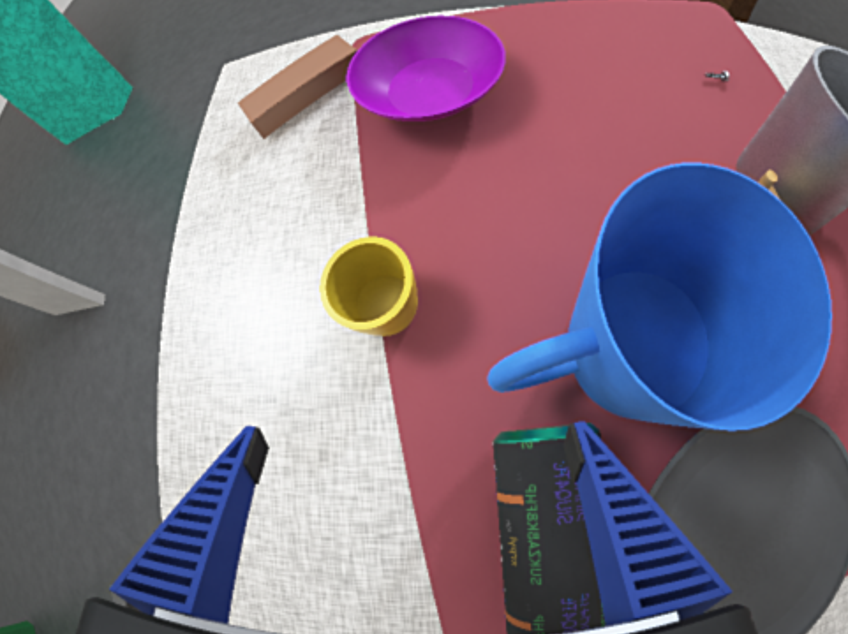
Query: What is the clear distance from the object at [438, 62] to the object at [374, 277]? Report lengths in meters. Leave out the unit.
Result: 0.09
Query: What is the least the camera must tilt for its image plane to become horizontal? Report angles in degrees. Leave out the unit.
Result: 18
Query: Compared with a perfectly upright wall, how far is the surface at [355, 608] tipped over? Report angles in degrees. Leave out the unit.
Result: 90
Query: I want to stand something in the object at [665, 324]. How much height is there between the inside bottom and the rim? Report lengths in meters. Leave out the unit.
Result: 0.10
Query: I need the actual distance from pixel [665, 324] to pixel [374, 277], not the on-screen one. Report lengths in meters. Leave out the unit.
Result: 0.17
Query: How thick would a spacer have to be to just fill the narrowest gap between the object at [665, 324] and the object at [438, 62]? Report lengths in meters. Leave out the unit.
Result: 0.13
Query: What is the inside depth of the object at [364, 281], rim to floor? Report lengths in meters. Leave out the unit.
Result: 0.04
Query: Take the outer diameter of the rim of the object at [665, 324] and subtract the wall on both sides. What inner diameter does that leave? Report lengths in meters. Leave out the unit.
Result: 0.10
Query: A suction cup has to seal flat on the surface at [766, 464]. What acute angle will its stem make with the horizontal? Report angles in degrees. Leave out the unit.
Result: 90
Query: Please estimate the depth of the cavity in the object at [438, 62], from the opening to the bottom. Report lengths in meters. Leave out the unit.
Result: 0.03
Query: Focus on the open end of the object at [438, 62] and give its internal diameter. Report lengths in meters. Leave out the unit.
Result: 0.11
